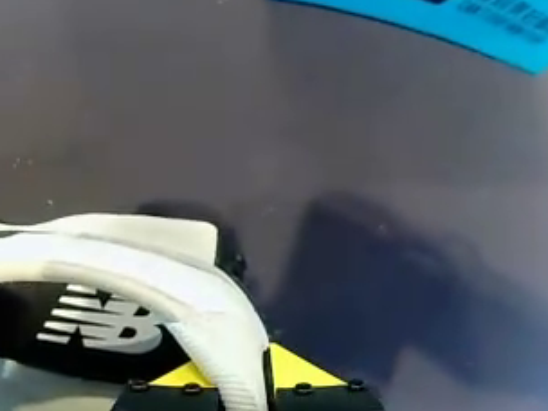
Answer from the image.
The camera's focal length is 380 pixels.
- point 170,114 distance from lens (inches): 8.3
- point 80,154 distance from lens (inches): 7.5
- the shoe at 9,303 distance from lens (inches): 5.3
